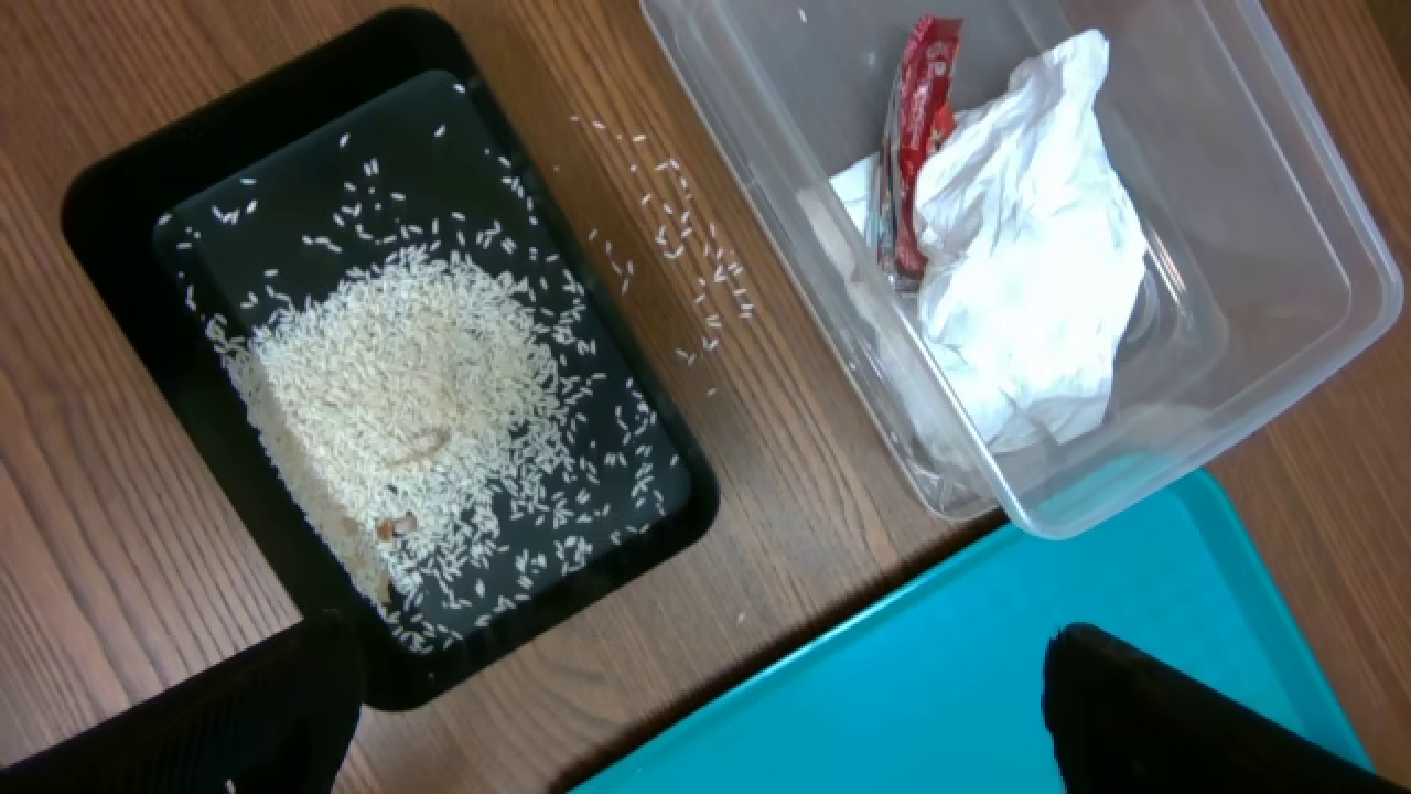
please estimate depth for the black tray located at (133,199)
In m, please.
About 0.324 metres
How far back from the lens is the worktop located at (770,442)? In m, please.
About 0.364 metres
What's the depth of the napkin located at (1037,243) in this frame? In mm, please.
About 327 millimetres
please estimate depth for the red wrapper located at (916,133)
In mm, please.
About 341 millimetres
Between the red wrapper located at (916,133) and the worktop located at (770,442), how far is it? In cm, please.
About 16.5 centimetres
